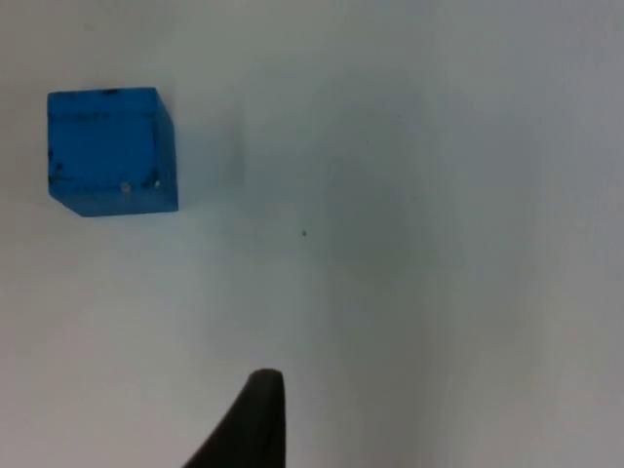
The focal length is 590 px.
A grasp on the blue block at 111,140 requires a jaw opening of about 6.3 cm.
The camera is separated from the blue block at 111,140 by 27.7 cm.
